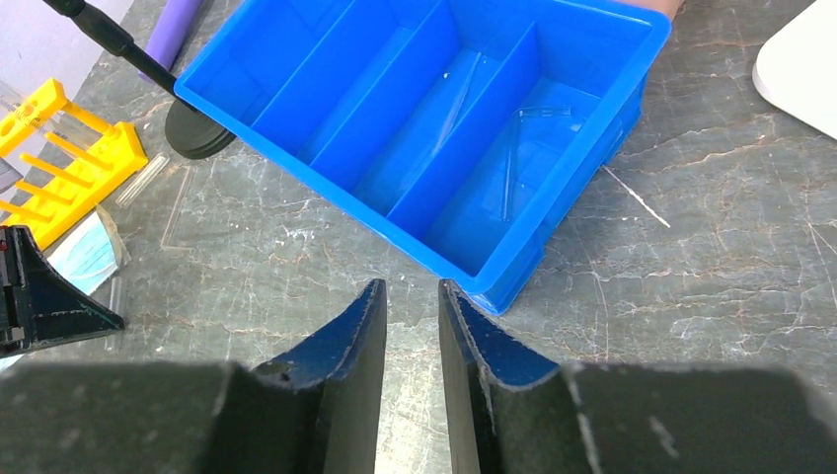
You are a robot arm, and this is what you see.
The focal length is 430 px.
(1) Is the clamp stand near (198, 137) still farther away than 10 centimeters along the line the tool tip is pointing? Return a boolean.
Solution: True
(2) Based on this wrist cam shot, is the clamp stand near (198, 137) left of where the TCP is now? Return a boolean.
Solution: True
